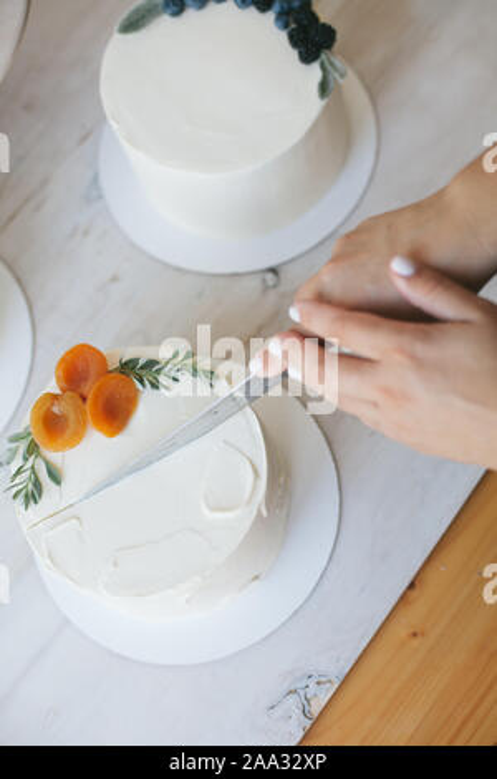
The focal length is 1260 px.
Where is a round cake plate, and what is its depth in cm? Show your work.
Position in the image: (257, 595)
Edge pixels: (131, 658), (337, 476)
Size in pixels = sqrt((337 - 131)**2 + (658 - 476)**2) = 275 px
Real size ~ 20.9 cm
Depth = focal length * real size / size in pixels = 1260 * 20.9 / 275 = 95.8 cm
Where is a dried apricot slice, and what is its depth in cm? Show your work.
Position in the image: (111, 403)
Edge pixels: (103, 433), (121, 373)
Size in pixels = sqrt((121 - 103)**2 + (433 - 373)**2) = 63 px
Real size ~ 4.5 cm
Depth = focal length * real size / size in pixels = 1260 * 4.5 / 63 = 90.0 cm
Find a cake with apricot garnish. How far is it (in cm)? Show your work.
Position in the image: (154, 508)
Edge pixels: (42, 395), (250, 580)
Size in pixels = sqrt((250 - 42)**2 + (580 - 395)**2) = 278 px
Real size ~ 19.9 cm
Depth = focal length * real size / size in pixels = 1260 * 19.9 / 278 = 90.2 cm
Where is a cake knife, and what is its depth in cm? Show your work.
Position in the image: (194, 428)
Edge pixels: (58, 512), (285, 372)
Size in pixels = sqrt((285 - 58)**2 + (512 - 372)**2) = 267 px
Real size ~ 18.8 cm
Depth = focal length * real size / size in pixels = 1260 * 18.8 / 267 = 88.7 cm
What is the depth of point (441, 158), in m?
1.078
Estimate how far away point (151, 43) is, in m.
1.016
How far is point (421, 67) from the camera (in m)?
1.113
